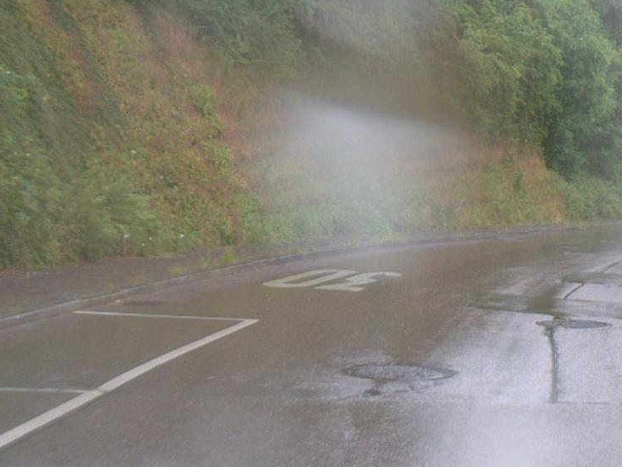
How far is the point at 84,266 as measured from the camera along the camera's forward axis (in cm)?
1853

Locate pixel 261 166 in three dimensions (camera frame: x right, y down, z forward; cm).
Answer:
(-101, -131, 2836)

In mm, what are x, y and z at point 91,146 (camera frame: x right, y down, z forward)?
(-3251, -1257, 20995)

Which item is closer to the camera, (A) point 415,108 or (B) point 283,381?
(B) point 283,381

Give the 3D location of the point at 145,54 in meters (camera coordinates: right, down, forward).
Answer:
(-2.89, -3.03, 24.59)

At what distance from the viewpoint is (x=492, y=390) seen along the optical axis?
947cm

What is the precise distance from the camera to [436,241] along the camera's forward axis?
32.3 meters

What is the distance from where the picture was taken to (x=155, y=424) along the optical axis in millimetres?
8140

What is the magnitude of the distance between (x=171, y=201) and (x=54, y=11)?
135 inches

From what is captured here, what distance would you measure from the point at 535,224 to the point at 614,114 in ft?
61.1

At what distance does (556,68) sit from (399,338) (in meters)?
38.0

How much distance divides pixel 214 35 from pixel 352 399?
815 inches

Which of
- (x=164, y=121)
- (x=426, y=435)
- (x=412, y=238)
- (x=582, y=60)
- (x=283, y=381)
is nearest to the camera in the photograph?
(x=426, y=435)

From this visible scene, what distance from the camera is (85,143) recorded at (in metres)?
20.8

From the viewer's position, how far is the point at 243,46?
29.0 m

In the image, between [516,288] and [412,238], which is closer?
[516,288]

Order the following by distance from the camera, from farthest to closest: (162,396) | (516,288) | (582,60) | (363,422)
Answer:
(582,60)
(516,288)
(162,396)
(363,422)

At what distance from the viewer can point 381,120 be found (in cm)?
3759

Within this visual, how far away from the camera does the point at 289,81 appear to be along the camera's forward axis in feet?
104

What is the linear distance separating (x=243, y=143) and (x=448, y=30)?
1615 cm

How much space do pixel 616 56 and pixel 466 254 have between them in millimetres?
15455

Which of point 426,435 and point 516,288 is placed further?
point 516,288

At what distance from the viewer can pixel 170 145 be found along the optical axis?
2378cm
